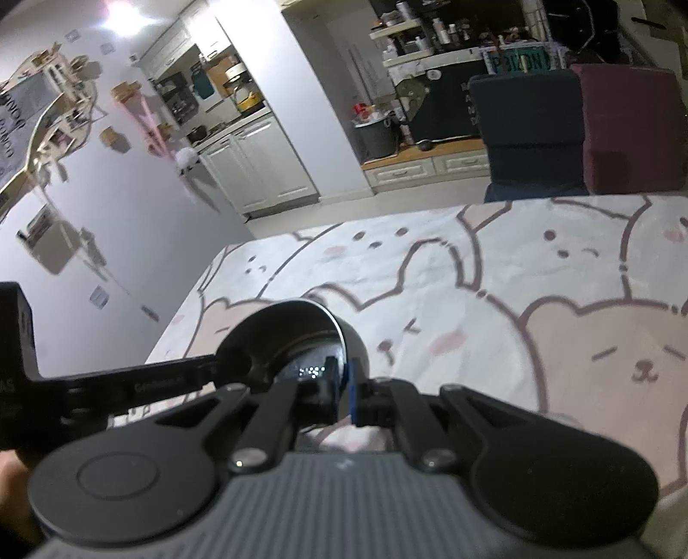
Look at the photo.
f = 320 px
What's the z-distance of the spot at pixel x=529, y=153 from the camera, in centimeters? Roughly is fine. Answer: The depth is 91 cm.
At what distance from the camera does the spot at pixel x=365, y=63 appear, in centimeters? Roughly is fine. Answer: 192 cm, roughly.
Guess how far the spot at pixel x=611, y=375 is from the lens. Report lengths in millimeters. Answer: Looks like 245 mm.
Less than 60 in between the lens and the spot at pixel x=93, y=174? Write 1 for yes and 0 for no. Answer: 1
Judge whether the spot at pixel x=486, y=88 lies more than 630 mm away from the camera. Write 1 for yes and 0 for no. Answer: 1
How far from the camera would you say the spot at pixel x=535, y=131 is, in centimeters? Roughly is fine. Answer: Depth: 83 cm.
